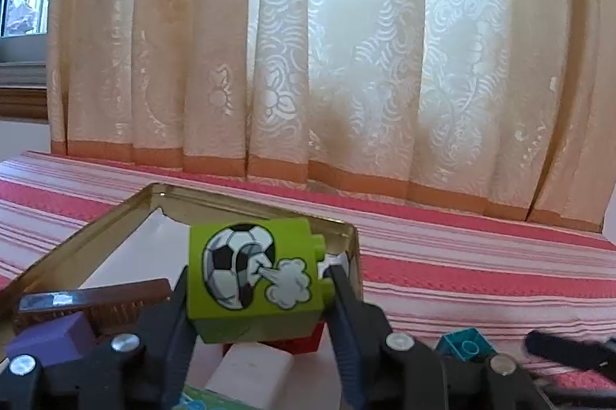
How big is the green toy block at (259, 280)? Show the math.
Real size ≈ 3.7 cm
Endpoints: (188, 284), (317, 277)
Apparent size = √((317 - 188)² + (284 - 277)²) = 129 px
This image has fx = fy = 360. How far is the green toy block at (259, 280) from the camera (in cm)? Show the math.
Distance = focal length × real size / apparent size = 360 × 3.7 / 129 = 10.3 cm
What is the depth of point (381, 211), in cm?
48.9
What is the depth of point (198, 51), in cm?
45.8
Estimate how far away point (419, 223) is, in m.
0.460
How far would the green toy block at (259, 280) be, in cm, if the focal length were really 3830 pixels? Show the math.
Distance = focal length × real size / apparent size = 3830 × 3.7 / 129 = 109.9 cm
